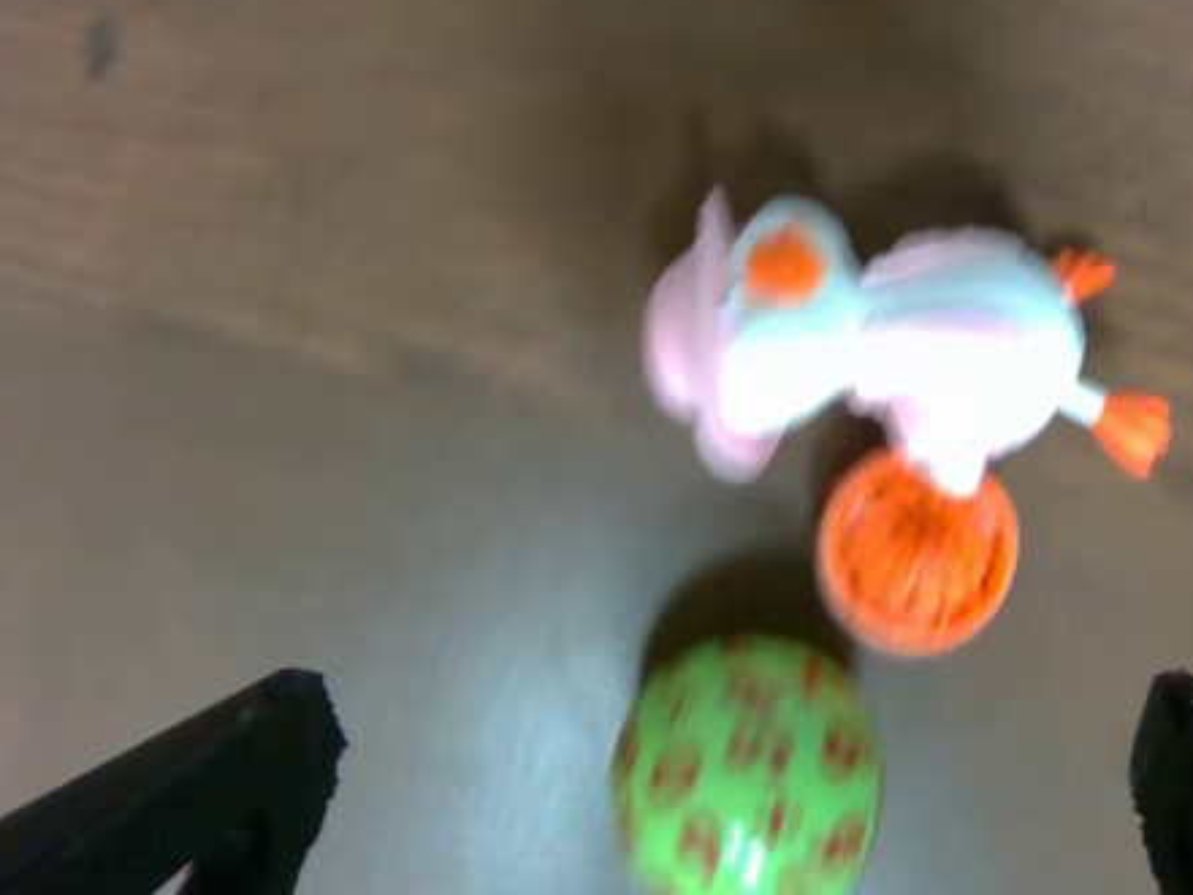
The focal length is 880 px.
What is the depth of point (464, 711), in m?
0.247
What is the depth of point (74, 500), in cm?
24.0
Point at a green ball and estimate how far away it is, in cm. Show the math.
Pixel: (746, 768)
Edges: (614, 766), (879, 766)
Size in the image = 879 - 614 = 265 px
Actual size: about 6.1 cm
Depth = focal length * actual size / size in the image = 880 * 6.1 / 265 = 20.3 cm
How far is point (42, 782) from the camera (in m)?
0.242
